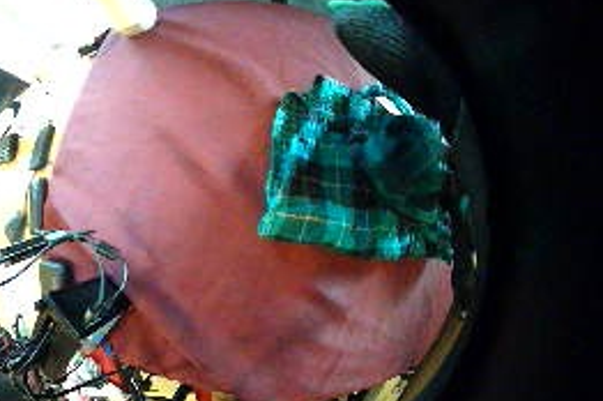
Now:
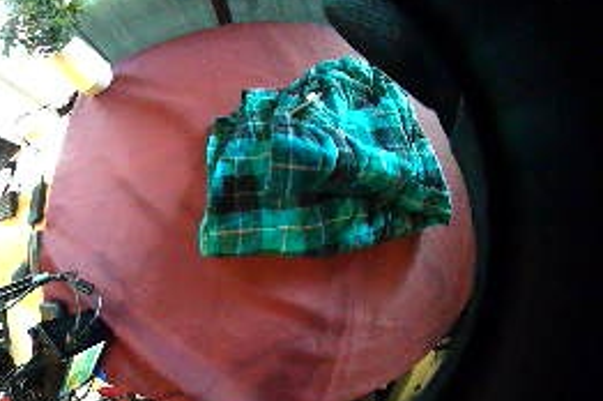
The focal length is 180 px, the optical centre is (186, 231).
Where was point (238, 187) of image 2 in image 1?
[305, 171]
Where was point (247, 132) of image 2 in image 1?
[320, 119]
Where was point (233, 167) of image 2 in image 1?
[305, 149]
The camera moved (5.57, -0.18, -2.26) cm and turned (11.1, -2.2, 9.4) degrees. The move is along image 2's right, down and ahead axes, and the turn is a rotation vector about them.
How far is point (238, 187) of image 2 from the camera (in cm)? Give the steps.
In image 1: (305, 171)
Lens distortion: too large to triangulate
Depth by eye ≈ 17.5 cm
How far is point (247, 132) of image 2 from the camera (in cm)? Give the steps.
In image 1: (320, 119)
Lens distortion: too large to triangulate
Depth by eye ≈ 17.6 cm
